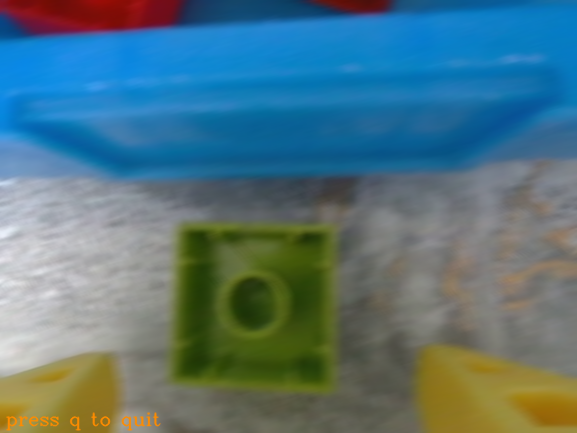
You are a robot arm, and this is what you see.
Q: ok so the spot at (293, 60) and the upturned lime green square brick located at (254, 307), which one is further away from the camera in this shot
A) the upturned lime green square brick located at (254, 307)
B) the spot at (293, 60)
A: A
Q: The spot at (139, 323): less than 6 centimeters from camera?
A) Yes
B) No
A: B
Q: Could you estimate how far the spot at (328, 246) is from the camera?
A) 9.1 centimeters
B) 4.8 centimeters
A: A
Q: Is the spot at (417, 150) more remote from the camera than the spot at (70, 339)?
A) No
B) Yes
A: A
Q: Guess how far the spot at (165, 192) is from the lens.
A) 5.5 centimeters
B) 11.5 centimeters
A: B
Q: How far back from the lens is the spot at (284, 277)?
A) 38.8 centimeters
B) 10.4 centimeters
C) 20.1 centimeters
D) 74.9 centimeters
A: B
